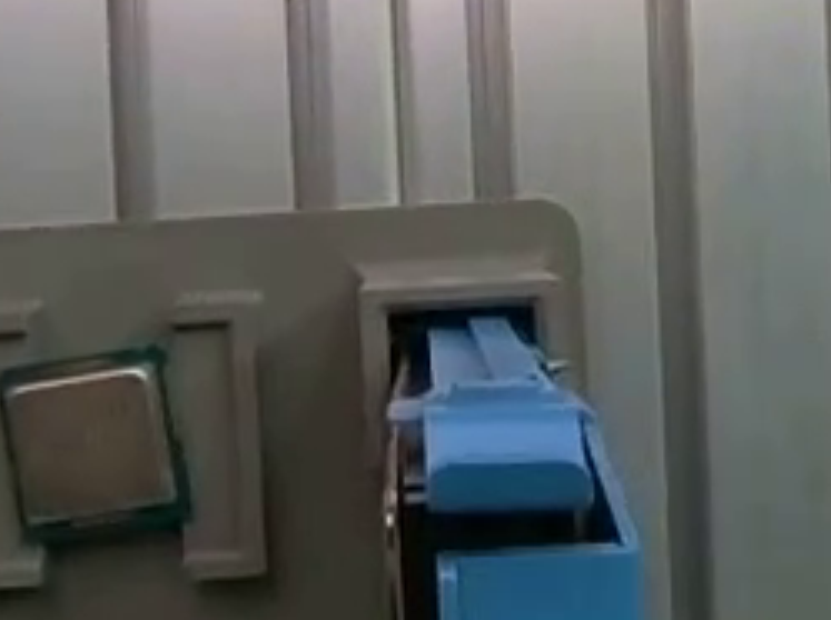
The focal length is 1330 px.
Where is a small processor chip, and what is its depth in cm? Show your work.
Position in the image: (95, 445)
Edge pixels: (78, 360), (106, 531)
Size in the image = √((106 − 78)² + (531 − 360)²) = 173 px
Physical size ≈ 3.6 cm
Depth = focal length × physical size ÷ size in the image = 1330 × 3.6 ÷ 173 = 27.7 cm
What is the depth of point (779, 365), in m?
0.295
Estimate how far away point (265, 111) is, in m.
0.296
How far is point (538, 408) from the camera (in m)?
0.141
